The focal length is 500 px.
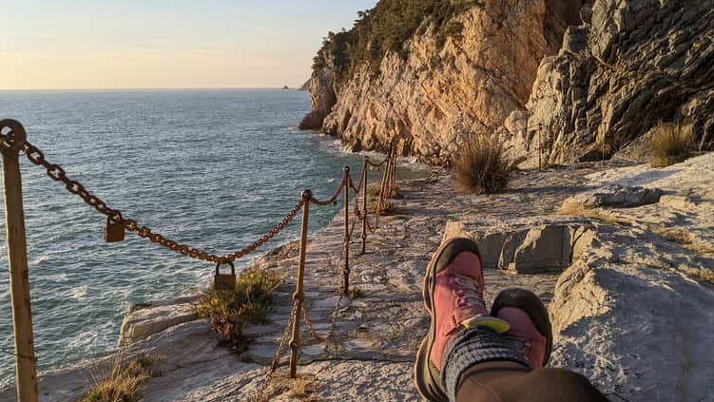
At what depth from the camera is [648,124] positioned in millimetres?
13905

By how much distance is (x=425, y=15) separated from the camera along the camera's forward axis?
92.1ft

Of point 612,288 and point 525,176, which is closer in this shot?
point 612,288

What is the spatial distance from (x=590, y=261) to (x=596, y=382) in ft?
6.14

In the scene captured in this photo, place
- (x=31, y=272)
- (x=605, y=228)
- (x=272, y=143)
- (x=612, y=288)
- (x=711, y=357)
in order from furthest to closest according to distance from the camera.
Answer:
(x=272, y=143) → (x=31, y=272) → (x=605, y=228) → (x=612, y=288) → (x=711, y=357)

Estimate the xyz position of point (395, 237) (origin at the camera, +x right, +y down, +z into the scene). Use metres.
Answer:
(0.60, 0.57, 7.93)

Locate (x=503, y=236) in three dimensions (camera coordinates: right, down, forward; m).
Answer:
(1.70, 0.41, 5.88)

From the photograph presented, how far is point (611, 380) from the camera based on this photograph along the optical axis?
2.83 meters

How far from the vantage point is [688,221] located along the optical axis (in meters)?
5.81

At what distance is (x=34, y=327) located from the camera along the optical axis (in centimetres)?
835

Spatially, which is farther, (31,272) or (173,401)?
(31,272)

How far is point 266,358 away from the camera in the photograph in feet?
13.5

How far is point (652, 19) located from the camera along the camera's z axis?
46.8 feet

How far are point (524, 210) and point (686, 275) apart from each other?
4.49 meters

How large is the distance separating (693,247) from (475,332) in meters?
3.70

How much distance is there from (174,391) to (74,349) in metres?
5.08

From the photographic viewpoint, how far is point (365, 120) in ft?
107

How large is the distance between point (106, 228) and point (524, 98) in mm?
22327

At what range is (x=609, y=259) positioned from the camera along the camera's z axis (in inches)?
180

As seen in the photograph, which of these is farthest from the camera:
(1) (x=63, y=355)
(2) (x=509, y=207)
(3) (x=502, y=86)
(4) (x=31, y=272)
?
(3) (x=502, y=86)

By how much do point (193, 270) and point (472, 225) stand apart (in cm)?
701

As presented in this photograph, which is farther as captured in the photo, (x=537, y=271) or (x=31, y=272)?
(x=31, y=272)

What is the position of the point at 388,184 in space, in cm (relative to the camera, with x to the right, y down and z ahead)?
(64, -33, 1032)
